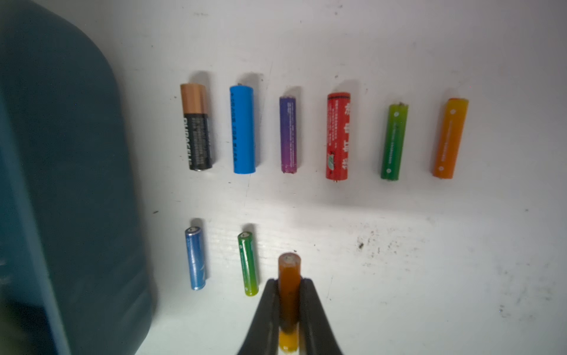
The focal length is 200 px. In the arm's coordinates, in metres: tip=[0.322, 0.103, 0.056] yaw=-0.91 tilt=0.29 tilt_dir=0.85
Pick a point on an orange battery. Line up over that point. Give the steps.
Orange battery: pixel (288, 285)
Going straight down, the gripper lands at: (284, 290)
Gap right in the image ≈ 0.002 m
Gap up in the image ≈ 0.010 m
Image right, in the arm's axes = (cos(yaw), sin(yaw)) = (cos(-0.91), sin(-0.91)) = (0.614, -0.790)
Image up, in the arm's axes = (-sin(yaw), cos(yaw)) = (0.790, 0.614)
Move = gap right × image right + gap up × image up = 0.002 × (0.614, -0.790) + 0.010 × (0.790, 0.614) = (0.009, 0.005) m
New position = tip + move = (0.322, 0.103) + (0.009, 0.005) = (0.331, 0.108) m
Distance to move = √(0.009² + 0.005²) = 0.010 m
Lined up before moving (within 0.02 m)? 0.010 < 0.02, so yes
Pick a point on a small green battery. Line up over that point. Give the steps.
Small green battery: pixel (248, 264)
Going straight down, the gripper lands at: (284, 290)
Gap right in the image ≈ -0.027 m
Gap up in the image ≈ -0.015 m, ignoring height (the point only appears above the landing spot because of the viewpoint)
Image right, in the arm's axes = (cos(yaw), sin(yaw)) = (cos(-0.91), sin(-0.91)) = (0.614, -0.790)
Image up, in the arm's axes = (-sin(yaw), cos(yaw)) = (0.790, 0.614)
Move = gap right × image right + gap up × image up = -0.027 × (0.614, -0.790) + (-0.015) × (0.790, 0.614) = (-0.028, 0.012) m
New position = tip + move = (0.322, 0.103) + (-0.028, 0.012) = (0.294, 0.115) m
Distance to move = √((-0.028)² + 0.012²) = 0.030 m
Lined up before moving (within 0.02 m)? 0.030 ≥ 0.02, so no
